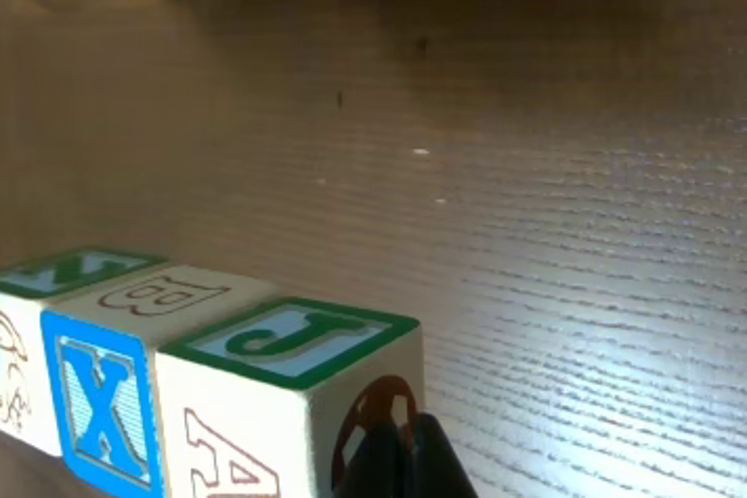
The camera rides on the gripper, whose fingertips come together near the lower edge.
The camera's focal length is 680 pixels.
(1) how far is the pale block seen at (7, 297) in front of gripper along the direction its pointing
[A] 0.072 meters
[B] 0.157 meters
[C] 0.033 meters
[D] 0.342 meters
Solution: C
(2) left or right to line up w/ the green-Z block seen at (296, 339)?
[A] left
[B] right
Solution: A
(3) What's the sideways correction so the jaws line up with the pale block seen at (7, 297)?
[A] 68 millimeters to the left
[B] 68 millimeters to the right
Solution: A
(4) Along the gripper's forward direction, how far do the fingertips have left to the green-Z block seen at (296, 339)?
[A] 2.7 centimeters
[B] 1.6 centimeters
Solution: B
